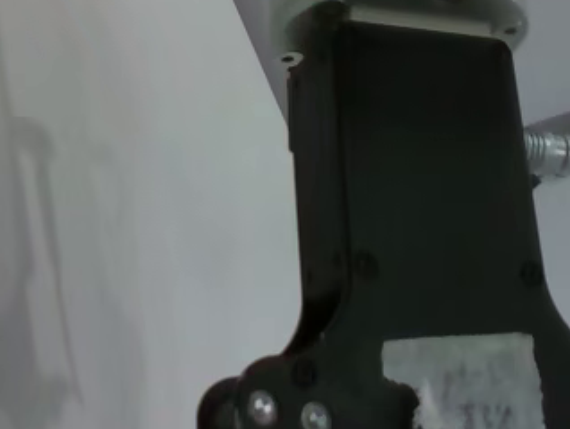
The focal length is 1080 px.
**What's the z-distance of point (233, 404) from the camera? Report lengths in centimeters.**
15.9

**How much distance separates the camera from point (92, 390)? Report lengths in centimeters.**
24.1

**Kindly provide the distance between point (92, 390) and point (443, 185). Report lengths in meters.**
0.101

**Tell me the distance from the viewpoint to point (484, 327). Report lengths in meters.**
0.173

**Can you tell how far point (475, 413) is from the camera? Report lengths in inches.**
6.6

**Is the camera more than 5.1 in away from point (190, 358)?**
Yes

